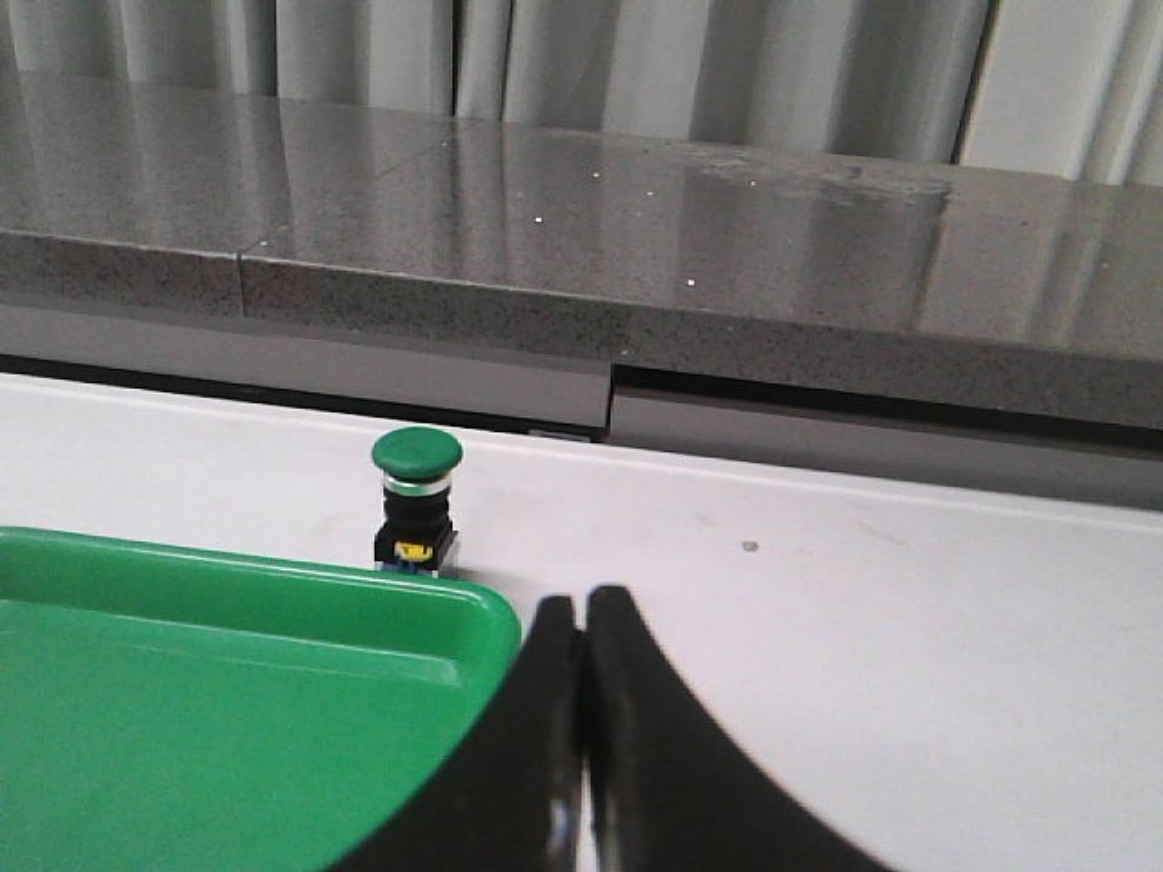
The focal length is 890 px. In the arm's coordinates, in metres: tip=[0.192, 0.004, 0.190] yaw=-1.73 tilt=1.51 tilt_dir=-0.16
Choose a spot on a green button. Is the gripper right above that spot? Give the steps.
Green button: pixel (413, 453)
Going straight down, the gripper lands: below the image
Offset right in the image ≈ -0.066 m
Offset up in the image ≈ 0.243 m
Image right, in the arm's axes = (cos(yaw), sin(yaw)) = (cos(-1.73), sin(-1.73)) = (-0.159, -0.987)
Image up, in the arm's axes = (-sin(yaw), cos(yaw)) = (0.987, -0.159)
Move = offset right × image right + offset up × image up = -0.066 × (-0.159, -0.987) + 0.243 × (0.987, -0.159) = (0.250, 0.027) m
Goal = tip + move = (0.192, 0.004) + (0.250, 0.027) = (0.442, 0.031) m
Length of the move = √(0.250² + 0.027²) = 0.251 m
Lined up (within 0.02 m)? 0.251 ≥ 0.02, so no
